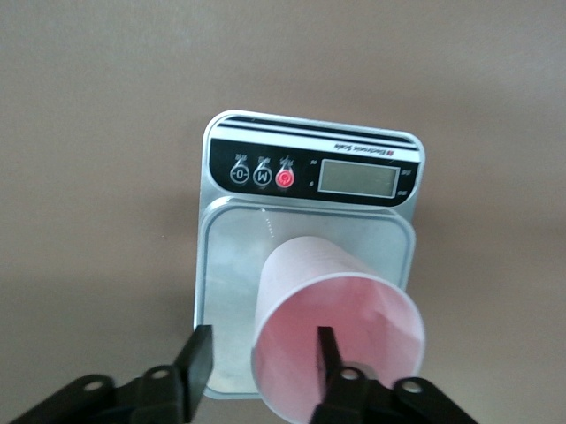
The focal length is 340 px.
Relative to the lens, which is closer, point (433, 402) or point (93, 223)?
point (433, 402)

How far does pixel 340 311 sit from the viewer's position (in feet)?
0.754

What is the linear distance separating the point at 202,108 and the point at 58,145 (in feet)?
0.303

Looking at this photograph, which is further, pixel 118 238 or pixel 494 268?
pixel 494 268

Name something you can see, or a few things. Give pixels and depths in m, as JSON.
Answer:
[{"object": "cup", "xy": [354, 309], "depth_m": 0.224}]

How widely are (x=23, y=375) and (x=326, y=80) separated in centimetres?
30.4

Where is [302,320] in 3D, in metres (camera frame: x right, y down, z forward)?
(0.011, 0.069, 0.227)

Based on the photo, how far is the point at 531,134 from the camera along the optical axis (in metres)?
0.252

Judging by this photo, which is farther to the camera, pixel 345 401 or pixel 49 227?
pixel 49 227

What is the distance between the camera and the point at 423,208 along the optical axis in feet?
0.843

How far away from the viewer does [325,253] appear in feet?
0.589

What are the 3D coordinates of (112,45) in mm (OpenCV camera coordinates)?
(-102, -101, 200)

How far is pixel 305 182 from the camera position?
221mm

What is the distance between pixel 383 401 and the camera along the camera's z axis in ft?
0.354

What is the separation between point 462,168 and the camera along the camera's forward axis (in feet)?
0.828

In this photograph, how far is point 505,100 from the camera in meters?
0.242

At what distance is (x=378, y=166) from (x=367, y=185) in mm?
14

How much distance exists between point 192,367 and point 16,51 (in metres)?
0.204
